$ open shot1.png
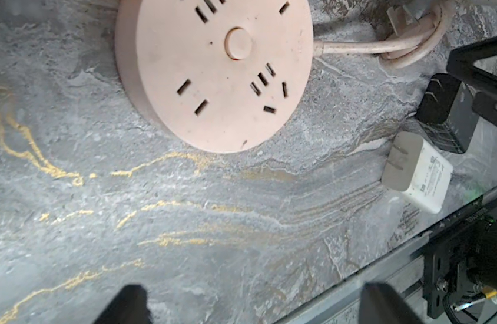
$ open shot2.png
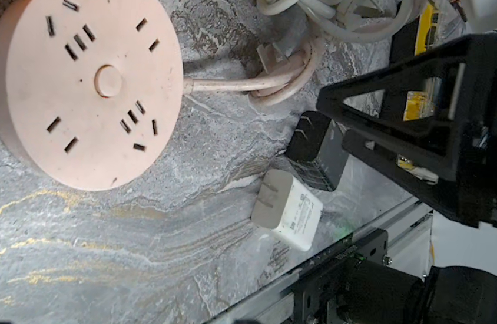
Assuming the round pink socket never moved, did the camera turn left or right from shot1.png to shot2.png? Right.
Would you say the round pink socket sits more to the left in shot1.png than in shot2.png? No.
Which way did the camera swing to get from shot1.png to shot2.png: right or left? Right.
